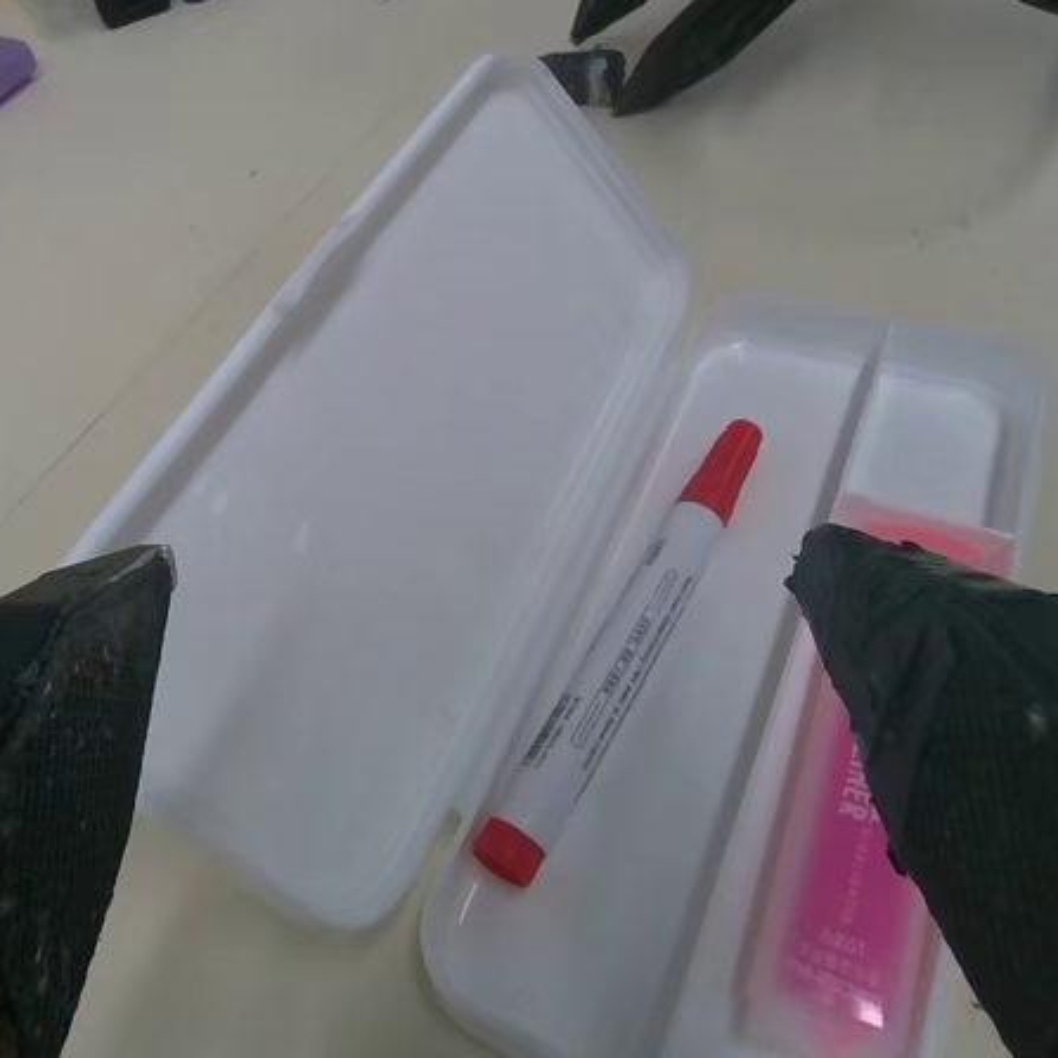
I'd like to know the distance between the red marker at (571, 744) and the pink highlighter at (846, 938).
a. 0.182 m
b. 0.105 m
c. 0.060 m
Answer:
c
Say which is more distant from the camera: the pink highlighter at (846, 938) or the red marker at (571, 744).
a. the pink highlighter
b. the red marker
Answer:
b
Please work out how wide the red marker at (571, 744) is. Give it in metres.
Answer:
0.014 m.
